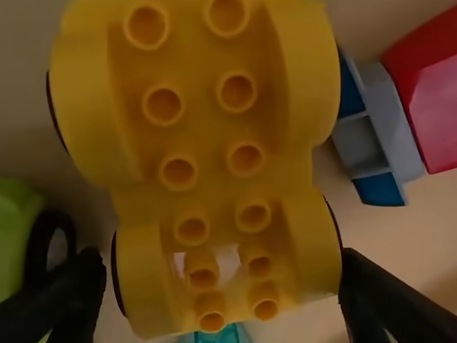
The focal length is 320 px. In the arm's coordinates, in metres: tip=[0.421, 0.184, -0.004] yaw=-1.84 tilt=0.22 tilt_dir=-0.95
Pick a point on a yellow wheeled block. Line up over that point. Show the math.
Yellow wheeled block: at (194, 86)
Going straight down, the gripper lands at: (218, 266)
Error right in the picture ~ -0.007 m
Error up in the picture ~ 0.054 m
Picture right, in the arm's axes = (cos(yaw), sin(yaw)) = (cos(-1.84), sin(-1.84)) = (-0.266, -0.964)
Picture up, in the arm's axes = (-sin(yaw), cos(yaw)) = (0.964, -0.266)
Move = error right * picture right + error up * picture up = -0.007 * (-0.266, -0.964) + 0.054 * (0.964, -0.266) = (0.054, -0.008) m
Goal = tip + move = (0.421, 0.184) + (0.054, -0.008) = (0.475, 0.176) m
Distance to move = sqrt(0.054**2 + (-0.008)**2) = 0.055 m
Already lined up (within 0.02 m)? 0.055 >= 0.02, so no
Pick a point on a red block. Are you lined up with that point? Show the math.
Red block: at (428, 64)
Going straight down, the gripper lands at: (218, 266)
Error right in the picture ~ 0.050 m
Error up in the picture ~ 0.058 m
Picture right, in the arm's axes = (cos(yaw), sin(yaw)) = (cos(-1.84), sin(-1.84)) = (-0.266, -0.964)
Picture up, in the arm's axes = (-sin(yaw), cos(yaw)) = (0.964, -0.266)
Move = error right * picture right + error up * picture up = 0.050 * (-0.266, -0.964) + 0.058 * (0.964, -0.266) = (0.043, -0.064) m
Goal = tip + move = (0.421, 0.184) + (0.043, -0.064) = (0.464, 0.120) m
Distance to move = sqrt(0.043**2 + (-0.064)**2) = 0.077 m
Lined up (within 0.02 m)? 0.077 >= 0.02, so no
